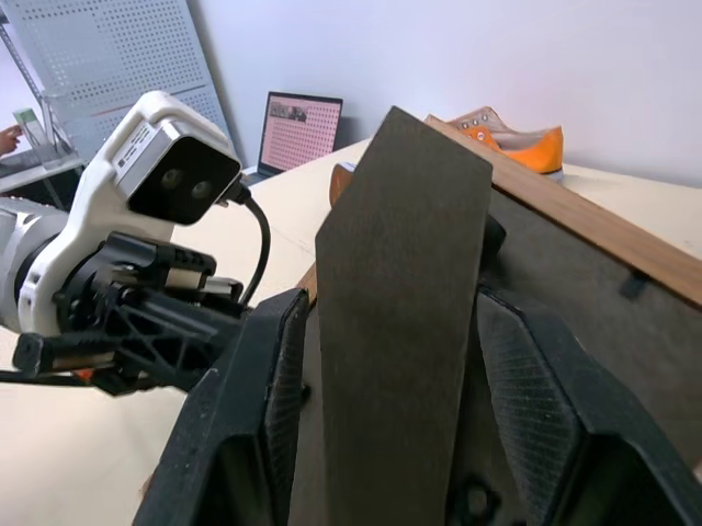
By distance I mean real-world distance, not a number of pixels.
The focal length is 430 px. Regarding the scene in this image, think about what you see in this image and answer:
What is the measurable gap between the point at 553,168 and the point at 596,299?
463 mm

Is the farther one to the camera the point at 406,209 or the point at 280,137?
the point at 280,137

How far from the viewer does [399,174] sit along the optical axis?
0.392 feet

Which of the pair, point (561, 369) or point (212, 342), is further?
point (212, 342)

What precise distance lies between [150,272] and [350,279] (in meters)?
0.097

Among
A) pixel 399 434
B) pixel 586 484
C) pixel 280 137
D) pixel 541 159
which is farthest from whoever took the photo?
pixel 280 137

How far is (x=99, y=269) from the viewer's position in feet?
0.558

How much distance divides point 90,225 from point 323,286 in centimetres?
11.7

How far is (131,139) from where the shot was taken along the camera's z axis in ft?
0.564

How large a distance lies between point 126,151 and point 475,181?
0.449ft

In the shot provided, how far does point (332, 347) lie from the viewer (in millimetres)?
113

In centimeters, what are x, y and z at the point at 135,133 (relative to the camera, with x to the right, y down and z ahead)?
(-8.4, -5.1, 17.1)

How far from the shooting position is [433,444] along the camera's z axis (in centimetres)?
10.9

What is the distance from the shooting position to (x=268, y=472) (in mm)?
62

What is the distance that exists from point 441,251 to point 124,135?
13.7 centimetres

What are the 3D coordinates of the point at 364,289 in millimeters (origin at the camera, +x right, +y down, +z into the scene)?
(4, 7, 113)

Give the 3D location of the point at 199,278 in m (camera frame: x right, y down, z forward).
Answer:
(-0.066, 0.008, 0.193)

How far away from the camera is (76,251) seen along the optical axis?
0.174 metres

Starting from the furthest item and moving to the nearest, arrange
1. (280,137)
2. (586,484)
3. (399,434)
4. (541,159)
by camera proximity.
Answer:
1. (280,137)
2. (541,159)
3. (399,434)
4. (586,484)

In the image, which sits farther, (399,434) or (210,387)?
(399,434)

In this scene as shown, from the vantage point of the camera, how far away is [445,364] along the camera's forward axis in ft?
0.354

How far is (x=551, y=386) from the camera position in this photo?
6.5 centimetres
